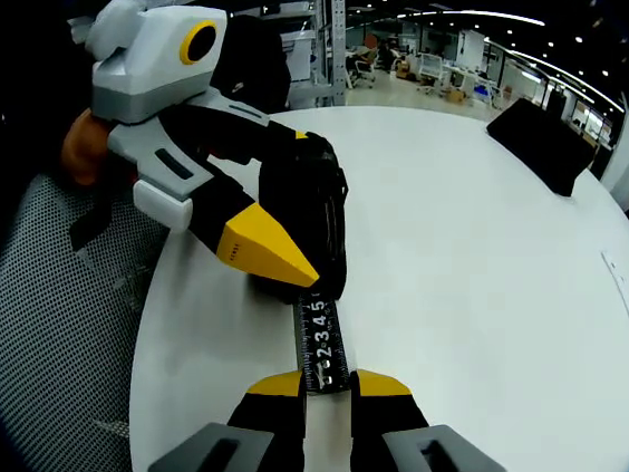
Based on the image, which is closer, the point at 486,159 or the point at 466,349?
the point at 466,349

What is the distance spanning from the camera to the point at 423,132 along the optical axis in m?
0.341

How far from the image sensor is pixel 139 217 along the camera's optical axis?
0.209m

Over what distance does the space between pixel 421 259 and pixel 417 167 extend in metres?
0.145

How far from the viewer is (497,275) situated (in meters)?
0.149

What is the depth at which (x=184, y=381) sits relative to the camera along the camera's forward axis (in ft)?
0.392

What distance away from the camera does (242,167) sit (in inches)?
11.96

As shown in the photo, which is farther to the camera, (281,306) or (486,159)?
(486,159)

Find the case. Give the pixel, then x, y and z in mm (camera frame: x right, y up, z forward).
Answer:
[305, 211], at (-5, 14, 132)

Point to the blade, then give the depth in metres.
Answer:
(320, 345), 0.118 metres

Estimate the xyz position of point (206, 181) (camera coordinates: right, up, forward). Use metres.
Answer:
(-0.053, 0.027, 0.105)

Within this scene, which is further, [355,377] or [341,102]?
[341,102]

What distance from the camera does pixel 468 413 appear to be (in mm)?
88

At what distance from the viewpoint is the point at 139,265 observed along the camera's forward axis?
193mm

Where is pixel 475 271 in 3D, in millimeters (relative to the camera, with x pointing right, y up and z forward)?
(127, -26, 154)

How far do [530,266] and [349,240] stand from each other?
17.6cm

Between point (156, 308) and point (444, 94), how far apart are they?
4311 mm

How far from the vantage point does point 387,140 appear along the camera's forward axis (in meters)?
0.319

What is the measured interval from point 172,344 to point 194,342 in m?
0.021
